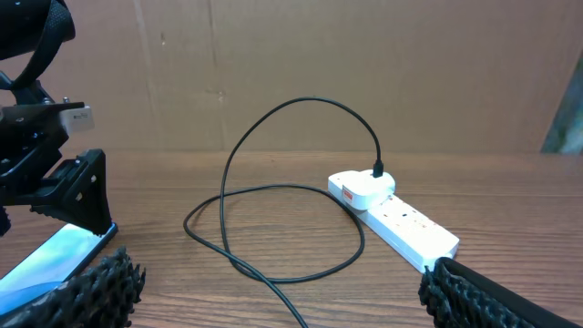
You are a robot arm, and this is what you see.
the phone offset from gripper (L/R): left: 0.270 m
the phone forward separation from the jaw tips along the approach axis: 0.199 m
